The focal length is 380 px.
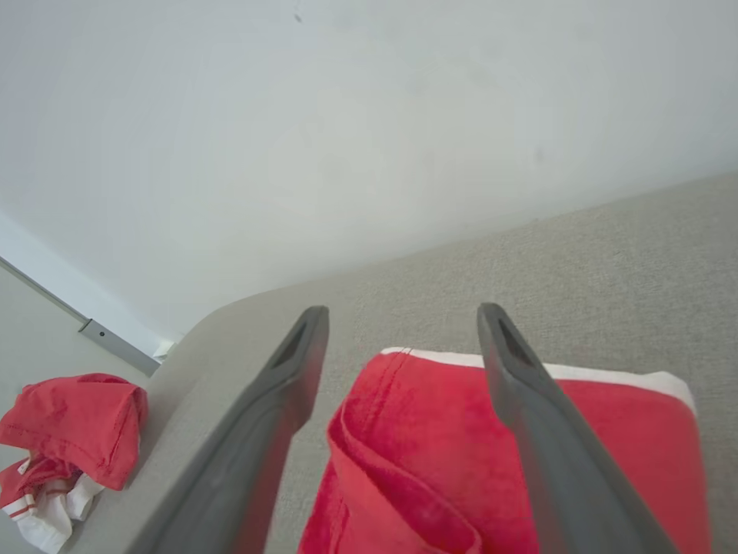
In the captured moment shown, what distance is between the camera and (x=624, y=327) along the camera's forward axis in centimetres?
19.8

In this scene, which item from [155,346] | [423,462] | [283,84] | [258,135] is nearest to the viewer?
[423,462]

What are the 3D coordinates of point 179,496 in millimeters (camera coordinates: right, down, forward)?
(-31, 36, 62)

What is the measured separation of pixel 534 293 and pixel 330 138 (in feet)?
1.20

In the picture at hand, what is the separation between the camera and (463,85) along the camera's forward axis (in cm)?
41.6

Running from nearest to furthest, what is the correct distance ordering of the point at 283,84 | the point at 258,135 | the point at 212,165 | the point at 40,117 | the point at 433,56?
1. the point at 433,56
2. the point at 283,84
3. the point at 258,135
4. the point at 212,165
5. the point at 40,117

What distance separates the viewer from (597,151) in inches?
15.74

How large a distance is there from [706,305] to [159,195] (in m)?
0.80

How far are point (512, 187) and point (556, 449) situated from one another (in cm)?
45.3

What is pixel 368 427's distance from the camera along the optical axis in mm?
188

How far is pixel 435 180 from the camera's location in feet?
1.64

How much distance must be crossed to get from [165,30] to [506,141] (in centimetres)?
45.2

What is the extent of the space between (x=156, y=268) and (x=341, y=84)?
0.65 metres

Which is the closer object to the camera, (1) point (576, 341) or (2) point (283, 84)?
(1) point (576, 341)

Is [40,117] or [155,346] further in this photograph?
[155,346]

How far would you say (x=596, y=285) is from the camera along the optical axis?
0.23m

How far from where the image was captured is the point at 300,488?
0.817 feet

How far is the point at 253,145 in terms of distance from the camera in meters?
0.58

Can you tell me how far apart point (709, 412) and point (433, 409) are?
0.12 meters

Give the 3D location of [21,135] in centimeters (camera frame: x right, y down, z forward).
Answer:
(-64.3, -26.2, 76.6)

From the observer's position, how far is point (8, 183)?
2.931 ft

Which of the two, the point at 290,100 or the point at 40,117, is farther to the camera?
the point at 40,117

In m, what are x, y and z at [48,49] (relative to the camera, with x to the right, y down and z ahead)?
(-0.477, -0.339, 0.617)
